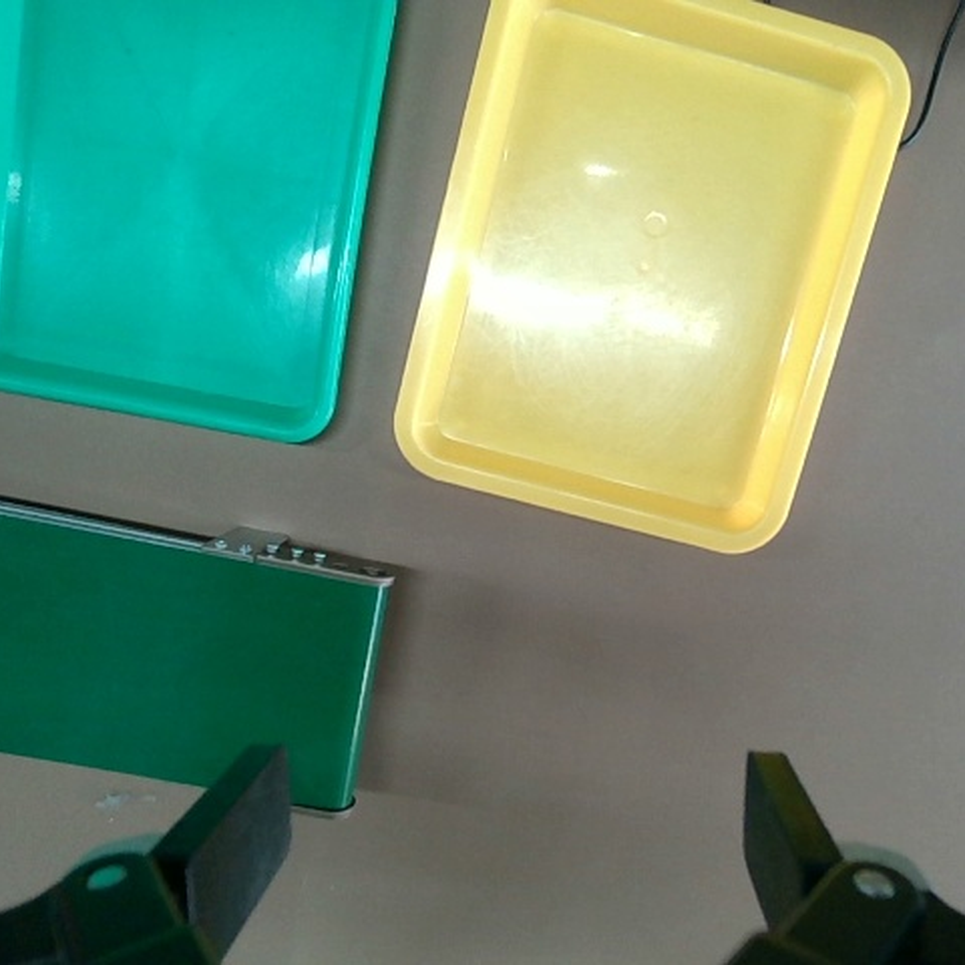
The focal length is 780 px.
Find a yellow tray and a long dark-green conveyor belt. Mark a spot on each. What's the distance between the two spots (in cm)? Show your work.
Yellow tray: pixel (664, 274), depth ≈ 51.5 cm
Long dark-green conveyor belt: pixel (129, 642), depth ≈ 47.1 cm
Gap in the image plane ≈ 40.6 cm
Depth gap = 51.5 - 47.1 = 4.4 cm
Distance = sqrt(gap in the image plane^2 + depth gap^2) = sqrt(40.6^2 + 4.4^2) = 40.8 cm
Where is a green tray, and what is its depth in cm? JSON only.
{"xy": [157, 200], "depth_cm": 50.2}
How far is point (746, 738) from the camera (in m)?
0.565
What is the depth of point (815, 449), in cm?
53.5
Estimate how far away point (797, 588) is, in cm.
54.9
